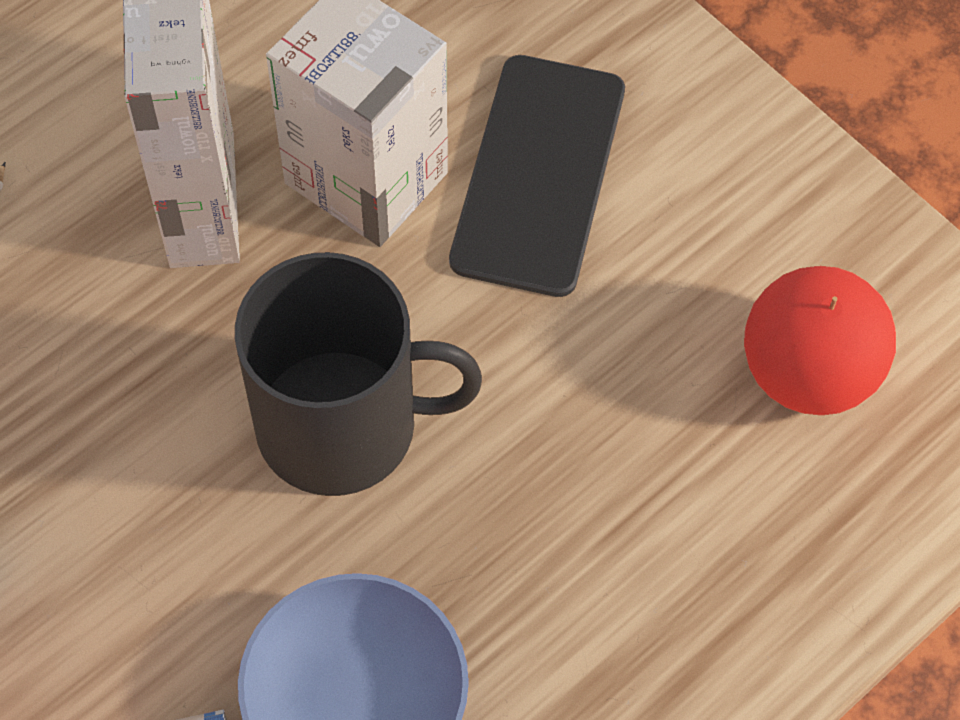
So how far is the point at (194, 265) from the phone at (538, 176)?
20.6 centimetres
What's the camera's distance to the phone at (538, 176)?
114.8 centimetres
What is the depth value of the mug at (331, 356)?
109.9 centimetres
What's the z-distance of the box at (361, 112) from the camera?
102.0 centimetres
How far does the camera sit from the point at (194, 265)?
112.6 centimetres
For the log: distance between the box at (361, 112) and the mug at (331, 356)?
15.1 centimetres
depth of the point at (423, 474)
107.1 centimetres
The point at (351, 607) and the point at (933, 51): which is further from the camera?
the point at (933, 51)
